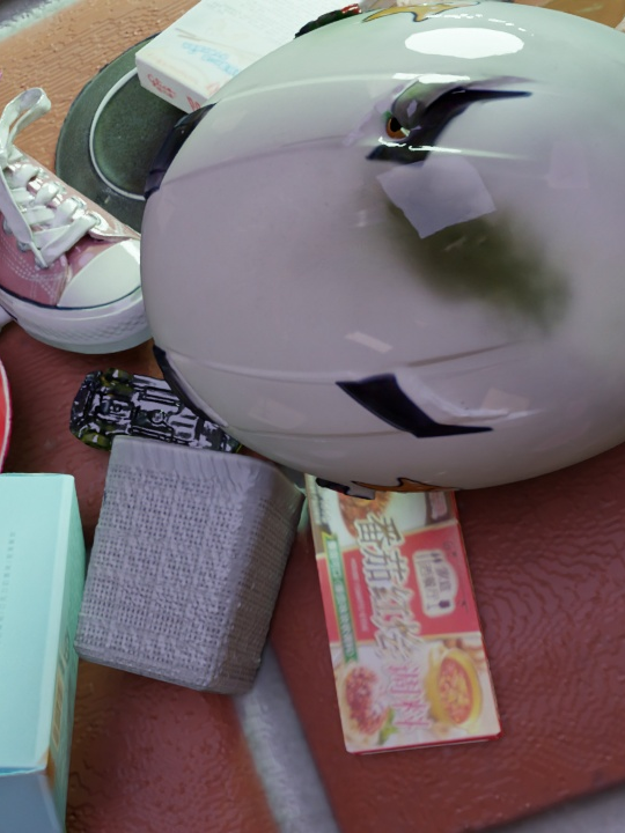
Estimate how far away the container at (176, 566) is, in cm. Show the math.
Edge pixels: (210, 451), (166, 683)
Actual span ≈ 12.3 cm
Apparent span = sqrt((210 - 166)^2 + (683 - 451)^2) = 236 px
Focal length ≈ 1060 px
Depth = focal length * actual span / apparent span = 1060 * 12.3 / 236 = 55.2 cm
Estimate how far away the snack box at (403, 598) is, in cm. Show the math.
Edge pixels: (383, 492), (424, 746)
Actual span ≈ 13.2 cm
Apparent span = sqrt((424 - 383)^2 + (746 - 492)^2) = 257 px
Depth = focal length * actual span / apparent span = 1060 * 13.2 / 257 = 54.4 cm
